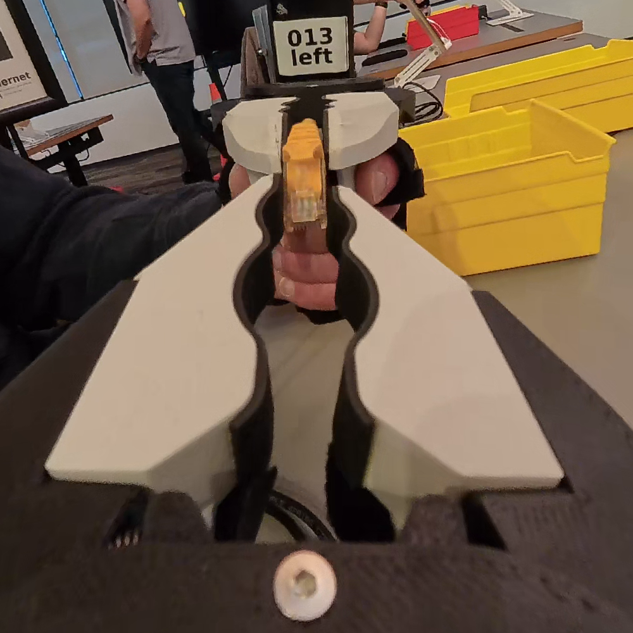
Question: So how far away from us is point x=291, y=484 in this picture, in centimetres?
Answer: 32.5 centimetres

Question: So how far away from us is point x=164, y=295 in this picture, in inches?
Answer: 3.6 inches

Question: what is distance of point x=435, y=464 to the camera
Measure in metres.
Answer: 0.069 metres

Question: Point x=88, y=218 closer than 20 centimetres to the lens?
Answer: No

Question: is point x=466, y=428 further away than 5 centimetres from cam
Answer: Yes

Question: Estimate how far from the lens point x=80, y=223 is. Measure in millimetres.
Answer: 418 millimetres

